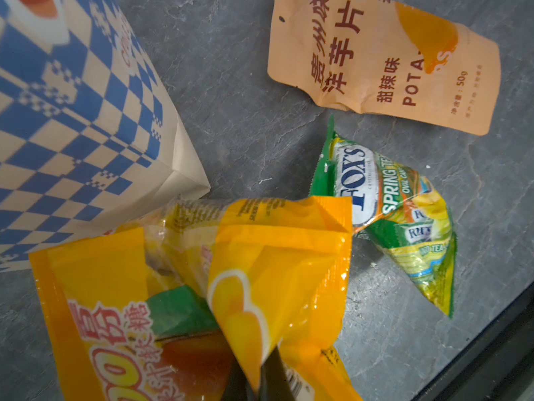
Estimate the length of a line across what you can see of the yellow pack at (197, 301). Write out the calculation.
Actual span ≈ 13.6 cm
Edge pixels: (42, 306), (345, 298)
Span in the image = √((345 - 42)² + (306 - 298)²) = 303 px
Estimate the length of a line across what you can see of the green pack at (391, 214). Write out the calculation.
Actual span ≈ 6.4 cm
Edge pixels: (371, 238), (425, 177)
Span in the image = √((425 - 371)² + (238 - 177)²) = 81 px
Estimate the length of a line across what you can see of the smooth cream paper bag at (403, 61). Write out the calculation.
Actual span ≈ 23.4 cm
Edge pixels: (270, 37), (499, 79)
Span in the image = √((499 - 270)² + (79 - 37)²) = 233 px
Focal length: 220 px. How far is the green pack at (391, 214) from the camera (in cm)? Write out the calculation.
Distance from the camera = focal length · actual span / span in the image = 220 · 6.4 / 81 = 17.4 cm
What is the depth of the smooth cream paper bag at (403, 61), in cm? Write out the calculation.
Distance from the camera = focal length · actual span / span in the image = 220 · 23.4 / 233 = 22.1 cm
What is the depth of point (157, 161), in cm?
14.4
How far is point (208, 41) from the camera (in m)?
0.27
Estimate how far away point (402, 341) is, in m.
0.22
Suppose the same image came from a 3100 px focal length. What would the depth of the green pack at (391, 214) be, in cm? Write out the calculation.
Distance from the camera = focal length · actual span / span in the image = 3100 · 6.4 / 81 = 244.9 cm
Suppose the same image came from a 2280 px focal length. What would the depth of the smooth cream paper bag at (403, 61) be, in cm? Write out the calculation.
Distance from the camera = focal length · actual span / span in the image = 2280 · 23.4 / 233 = 229.0 cm
